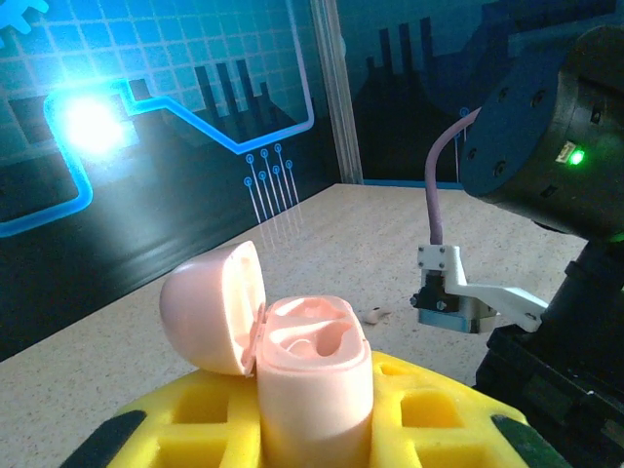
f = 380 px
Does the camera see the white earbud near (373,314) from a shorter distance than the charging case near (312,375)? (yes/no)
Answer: No.
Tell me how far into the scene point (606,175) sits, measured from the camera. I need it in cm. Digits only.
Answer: 12.8
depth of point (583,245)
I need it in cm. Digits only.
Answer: 44.5
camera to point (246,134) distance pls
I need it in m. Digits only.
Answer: 0.703
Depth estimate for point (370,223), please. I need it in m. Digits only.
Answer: 0.634
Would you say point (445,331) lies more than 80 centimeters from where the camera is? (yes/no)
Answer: No.
